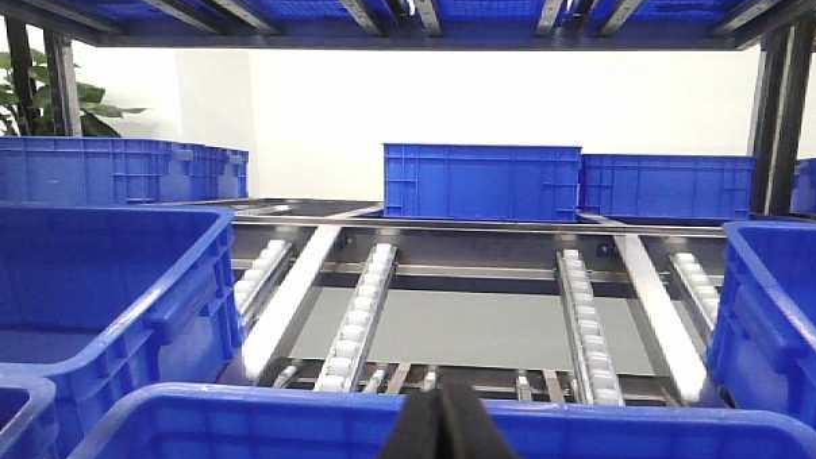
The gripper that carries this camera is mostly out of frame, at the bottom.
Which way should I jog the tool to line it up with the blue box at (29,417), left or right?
left
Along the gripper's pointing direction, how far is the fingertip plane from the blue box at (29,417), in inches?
10.0
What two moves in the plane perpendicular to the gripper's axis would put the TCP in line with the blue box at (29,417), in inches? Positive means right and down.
[-9.9, 6.7]
